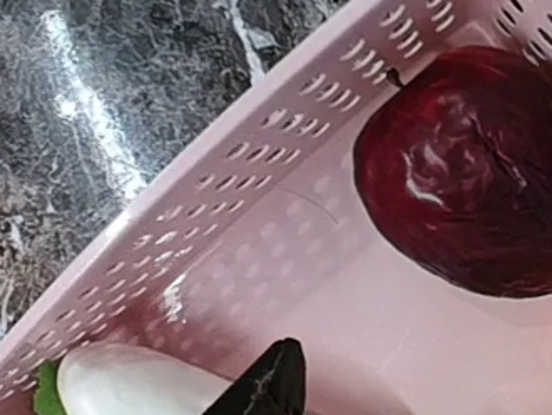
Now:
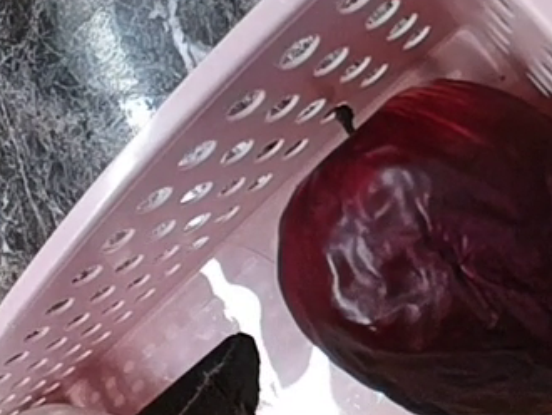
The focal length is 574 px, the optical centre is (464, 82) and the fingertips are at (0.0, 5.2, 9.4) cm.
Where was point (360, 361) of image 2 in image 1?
[423, 232]
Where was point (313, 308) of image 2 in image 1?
[389, 195]
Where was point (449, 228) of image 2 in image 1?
[490, 128]
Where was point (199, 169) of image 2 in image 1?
[305, 99]
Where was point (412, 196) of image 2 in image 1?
[465, 109]
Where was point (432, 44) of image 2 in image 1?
[451, 31]
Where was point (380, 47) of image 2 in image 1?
[425, 25]
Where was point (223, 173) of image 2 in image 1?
[311, 109]
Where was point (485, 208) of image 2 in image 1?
[512, 116]
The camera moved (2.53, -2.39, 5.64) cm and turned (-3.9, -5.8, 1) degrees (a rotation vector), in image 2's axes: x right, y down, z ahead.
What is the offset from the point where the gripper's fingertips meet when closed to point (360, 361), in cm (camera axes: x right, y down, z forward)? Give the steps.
Same point in image 1: (423, 232)
Lens distortion: too large to triangulate
Estimated depth ≈ 10.2 cm
Right of the camera ≈ -2.0 cm
Down from the camera ≈ 5.5 cm
From the fingertips = (right, down, depth) - fingertips = (-2.0, 5.5, 10.2) - (0.0, 5.2, 9.4) = (-2.0, 0.3, 0.8) cm
Is that point where the fingertips would close? maybe
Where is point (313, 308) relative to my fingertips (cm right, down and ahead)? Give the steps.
Same point in image 1: (389, 195)
Lens distortion: too large to triangulate
Estimated depth ≈ 10.4 cm
Right of the camera ≈ -3.0 cm
Down from the camera ≈ 4.4 cm
From the fingertips = (right, down, depth) - fingertips = (-3.0, 4.4, 10.4) - (0.0, 5.2, 9.4) = (-3.0, -0.8, 1.0) cm
Is that point where the fingertips would close? maybe
